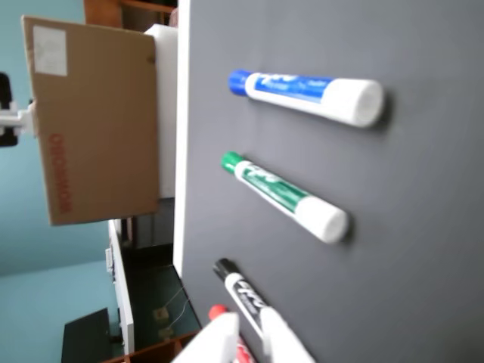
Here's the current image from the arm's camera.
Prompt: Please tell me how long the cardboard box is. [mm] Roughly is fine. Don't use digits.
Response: Four hundred seventeen millimetres.

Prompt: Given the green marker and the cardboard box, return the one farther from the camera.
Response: The cardboard box.

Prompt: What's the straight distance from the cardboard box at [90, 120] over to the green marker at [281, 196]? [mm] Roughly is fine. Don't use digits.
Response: Five hundred fifty-one millimetres.

